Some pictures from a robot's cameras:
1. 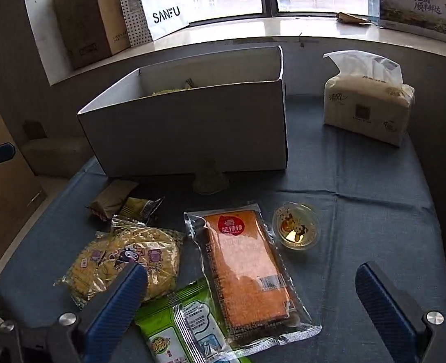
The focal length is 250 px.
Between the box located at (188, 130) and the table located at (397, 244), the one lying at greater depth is the box.
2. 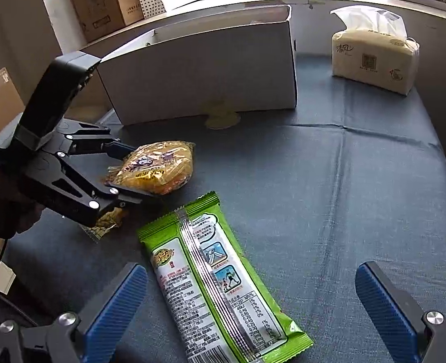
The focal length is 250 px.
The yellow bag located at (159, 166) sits 224 millimetres from the camera.
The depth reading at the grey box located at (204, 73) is 310 millimetres.
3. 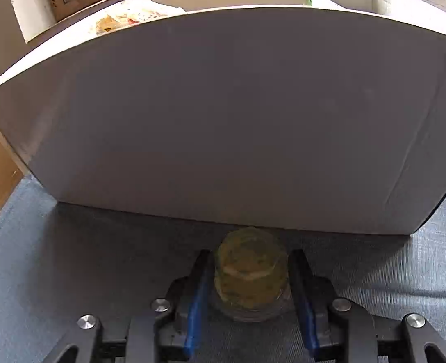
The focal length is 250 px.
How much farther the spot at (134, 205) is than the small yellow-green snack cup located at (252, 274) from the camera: 52 millimetres.
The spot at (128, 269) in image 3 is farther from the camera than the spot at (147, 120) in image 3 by 43 millimetres.
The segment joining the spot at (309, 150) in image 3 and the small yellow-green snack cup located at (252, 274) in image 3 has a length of 62 millimetres.
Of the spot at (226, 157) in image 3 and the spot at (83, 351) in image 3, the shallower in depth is the spot at (83, 351) in image 3.
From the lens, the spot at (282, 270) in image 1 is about 211 millimetres away.
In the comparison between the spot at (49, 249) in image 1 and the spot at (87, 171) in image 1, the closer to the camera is the spot at (49, 249) in image 1.
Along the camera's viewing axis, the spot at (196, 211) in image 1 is 294 millimetres out.
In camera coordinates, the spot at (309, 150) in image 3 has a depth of 97 millimetres.
